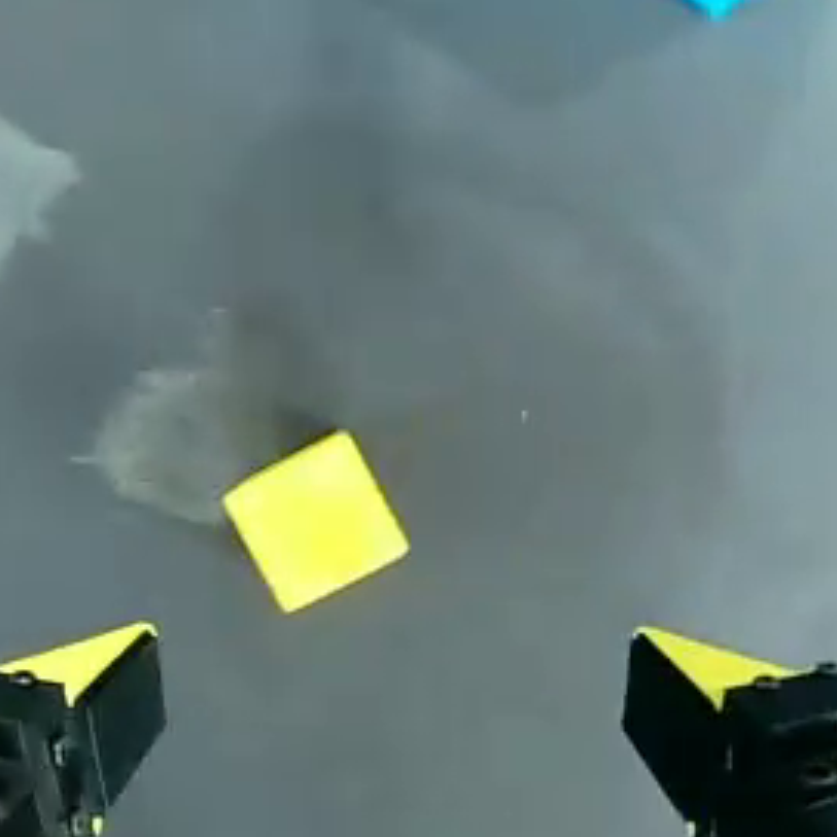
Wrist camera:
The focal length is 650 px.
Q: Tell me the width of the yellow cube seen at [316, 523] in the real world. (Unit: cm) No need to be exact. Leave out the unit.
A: 3
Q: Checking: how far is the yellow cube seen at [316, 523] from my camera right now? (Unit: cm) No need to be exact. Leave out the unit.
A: 14
